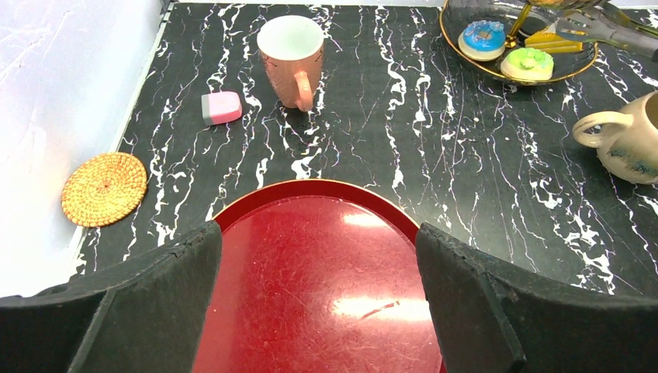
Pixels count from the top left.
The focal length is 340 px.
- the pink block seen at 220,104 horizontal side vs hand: left
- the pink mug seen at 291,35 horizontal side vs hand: left
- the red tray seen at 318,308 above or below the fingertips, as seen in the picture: below
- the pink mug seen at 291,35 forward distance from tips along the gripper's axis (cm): 33.3
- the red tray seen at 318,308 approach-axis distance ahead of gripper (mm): 49
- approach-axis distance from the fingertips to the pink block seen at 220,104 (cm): 30.8
